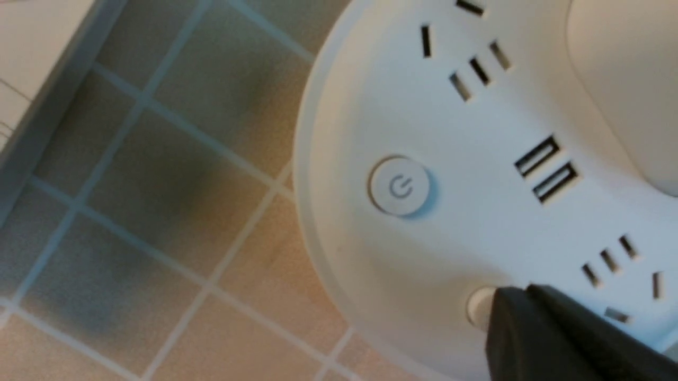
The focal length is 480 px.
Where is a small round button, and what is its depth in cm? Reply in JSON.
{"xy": [479, 306], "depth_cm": 12.6}
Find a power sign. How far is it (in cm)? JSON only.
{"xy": [399, 185], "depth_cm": 11.9}
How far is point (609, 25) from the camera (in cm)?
10.4
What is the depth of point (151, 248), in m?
0.15
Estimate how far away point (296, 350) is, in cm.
15.8
